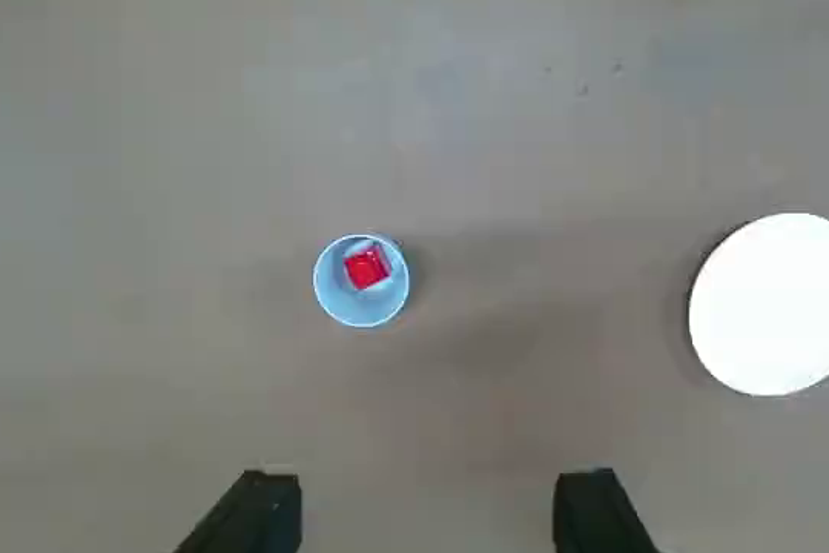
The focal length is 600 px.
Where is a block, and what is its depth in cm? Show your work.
Location: (367, 268)
Edges: (348, 276), (384, 259)
Span in pixels = sqrt((384 - 348)^2 + (276 - 259)^2) = 40 px
Physical span ≈ 3.4 cm
Depth = focal length * physical span / span in pixels = 600 * 3.4 / 40 = 51.0 cm
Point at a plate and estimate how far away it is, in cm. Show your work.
Location: (780, 303)
Edges: (780, 214), (780, 395)
Span in pixels = 395 - 214 = 181 px
Physical span ≈ 18.4 cm
Depth = focal length * physical span / span in pixels = 600 * 18.4 / 181 = 61.0 cm
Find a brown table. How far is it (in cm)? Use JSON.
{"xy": [158, 105], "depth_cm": 51.5}
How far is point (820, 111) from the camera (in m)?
0.549
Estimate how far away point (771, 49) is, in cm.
53.3
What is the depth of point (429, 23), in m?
0.512
